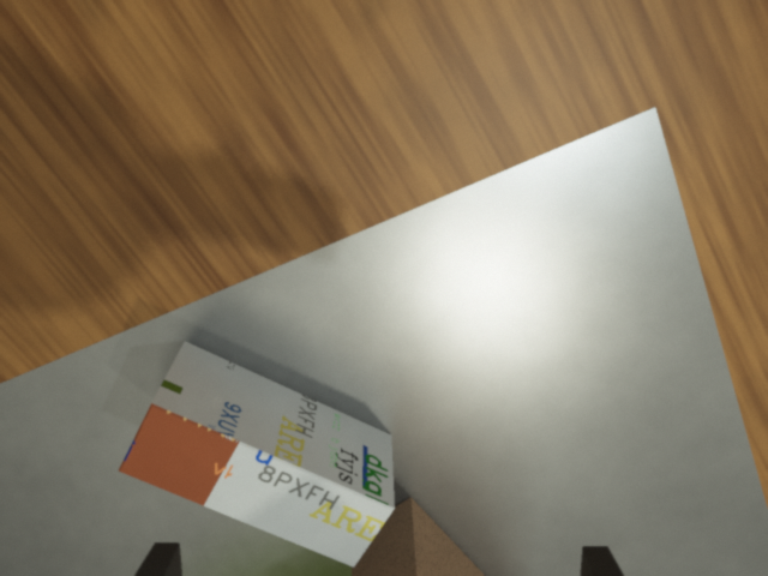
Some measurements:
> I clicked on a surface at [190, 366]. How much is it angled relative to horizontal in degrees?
90
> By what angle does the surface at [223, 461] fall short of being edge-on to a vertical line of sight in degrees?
90
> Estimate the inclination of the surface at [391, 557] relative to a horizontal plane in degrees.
90
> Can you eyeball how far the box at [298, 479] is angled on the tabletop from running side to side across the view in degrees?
29
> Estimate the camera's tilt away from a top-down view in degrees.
23
